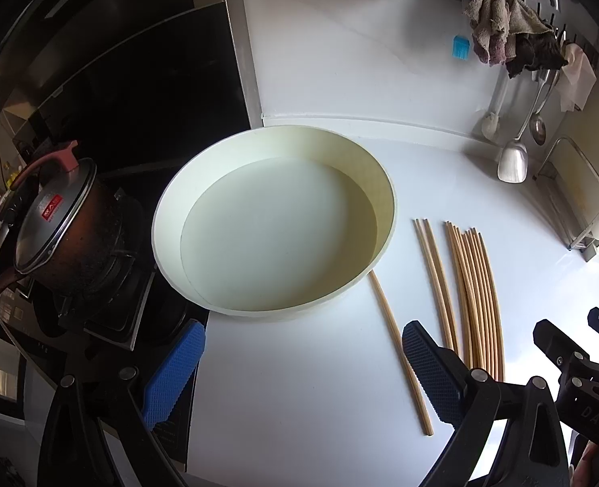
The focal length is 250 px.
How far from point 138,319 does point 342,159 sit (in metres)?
0.363

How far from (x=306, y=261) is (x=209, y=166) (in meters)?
0.208

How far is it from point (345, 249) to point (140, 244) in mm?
263

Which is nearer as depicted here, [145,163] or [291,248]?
[291,248]

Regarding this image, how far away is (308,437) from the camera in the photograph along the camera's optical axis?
0.191 metres

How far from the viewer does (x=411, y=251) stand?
0.302 meters

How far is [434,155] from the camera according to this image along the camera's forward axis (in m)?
0.415

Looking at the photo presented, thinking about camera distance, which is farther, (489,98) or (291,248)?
(489,98)

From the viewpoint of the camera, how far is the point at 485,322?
23.3 cm

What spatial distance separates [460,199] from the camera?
0.350 metres

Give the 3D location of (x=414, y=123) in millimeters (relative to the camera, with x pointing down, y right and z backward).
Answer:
(-242, 228, -413)

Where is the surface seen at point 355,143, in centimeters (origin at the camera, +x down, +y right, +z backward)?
(-13.4, 7.4, -30.5)

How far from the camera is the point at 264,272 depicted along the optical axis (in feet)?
0.889

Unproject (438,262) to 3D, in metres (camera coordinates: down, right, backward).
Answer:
(0.024, 0.182, -0.286)

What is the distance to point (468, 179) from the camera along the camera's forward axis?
1.238ft

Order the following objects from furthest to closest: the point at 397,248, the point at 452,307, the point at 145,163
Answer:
the point at 145,163 > the point at 397,248 > the point at 452,307

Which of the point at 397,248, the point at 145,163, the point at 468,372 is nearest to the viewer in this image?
the point at 468,372

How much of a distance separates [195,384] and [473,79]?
64.4cm

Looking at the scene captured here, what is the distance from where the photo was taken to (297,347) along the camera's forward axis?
0.247 meters

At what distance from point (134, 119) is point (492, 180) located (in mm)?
722

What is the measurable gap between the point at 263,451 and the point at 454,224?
390mm

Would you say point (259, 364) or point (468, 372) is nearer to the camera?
point (468, 372)

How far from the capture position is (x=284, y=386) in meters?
0.223
